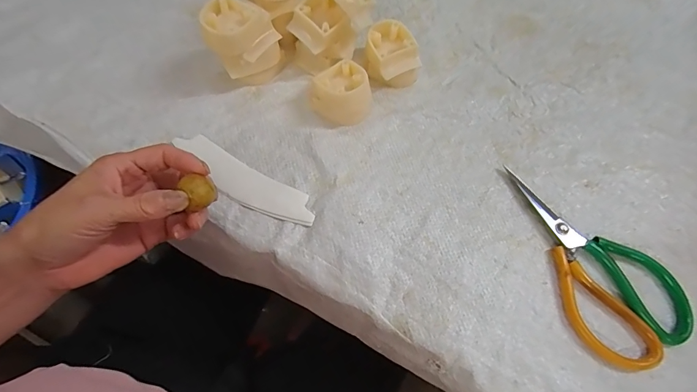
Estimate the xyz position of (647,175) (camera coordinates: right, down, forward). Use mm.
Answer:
(306, -21, 370)

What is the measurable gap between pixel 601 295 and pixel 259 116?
1.187ft

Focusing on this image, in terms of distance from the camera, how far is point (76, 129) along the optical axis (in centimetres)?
35.8

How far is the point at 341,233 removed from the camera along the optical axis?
1.066 feet

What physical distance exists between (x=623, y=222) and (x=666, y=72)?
0.22 meters

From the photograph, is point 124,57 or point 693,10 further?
point 693,10

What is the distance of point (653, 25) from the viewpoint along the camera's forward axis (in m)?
0.46

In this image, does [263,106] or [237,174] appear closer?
[237,174]

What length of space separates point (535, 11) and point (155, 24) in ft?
1.54

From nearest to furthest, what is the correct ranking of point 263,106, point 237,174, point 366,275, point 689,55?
1. point 366,275
2. point 237,174
3. point 263,106
4. point 689,55

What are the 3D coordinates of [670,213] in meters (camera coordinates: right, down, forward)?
(0.314, 0.017, 0.353)

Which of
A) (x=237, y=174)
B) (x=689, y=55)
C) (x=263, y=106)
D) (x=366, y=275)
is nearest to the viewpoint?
(x=366, y=275)

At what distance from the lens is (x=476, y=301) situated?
308mm

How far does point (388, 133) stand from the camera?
376 millimetres

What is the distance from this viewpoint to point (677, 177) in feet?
1.22

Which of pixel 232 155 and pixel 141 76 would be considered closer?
pixel 232 155

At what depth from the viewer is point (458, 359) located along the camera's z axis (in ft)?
0.95

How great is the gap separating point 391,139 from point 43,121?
1.140 feet

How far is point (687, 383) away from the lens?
0.28 meters

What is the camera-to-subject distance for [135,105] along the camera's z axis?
0.38 metres

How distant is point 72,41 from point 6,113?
104mm

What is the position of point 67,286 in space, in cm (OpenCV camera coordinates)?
(-18.8, 6.1, 24.2)

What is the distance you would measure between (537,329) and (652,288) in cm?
11.7
